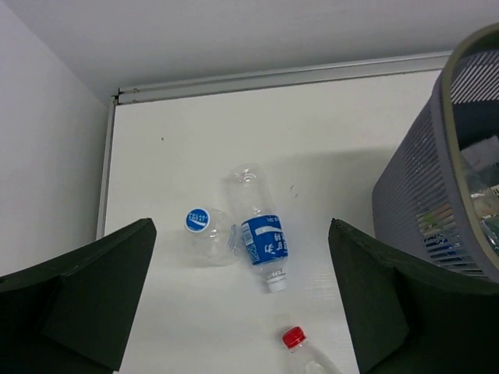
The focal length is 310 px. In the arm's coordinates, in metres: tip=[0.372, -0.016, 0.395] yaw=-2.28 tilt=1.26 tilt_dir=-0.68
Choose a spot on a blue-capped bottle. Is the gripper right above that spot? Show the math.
Blue-capped bottle: pixel (207, 229)
Where the gripper would land: (269, 284)
Gap right in the picture ≈ -0.060 m
Gap up in the picture ≈ 0.045 m
Picture right, in the arm's axes = (cos(yaw), sin(yaw)) = (cos(-2.28), sin(-2.28)) = (-0.651, -0.759)
Picture up, in the arm's axes = (-sin(yaw), cos(yaw)) = (0.759, -0.651)
Move = gap right · picture right + gap up · picture up = -0.060 · (-0.651, -0.759) + 0.045 · (0.759, -0.651) = (0.073, 0.016) m
Goal = tip + move = (0.372, -0.016) + (0.073, 0.016) = (0.445, 0.000) m
Distance to move = √(0.073² + 0.016²) = 0.075 m
Lined up (within 0.02 m)? 0.075 ≥ 0.02, so no
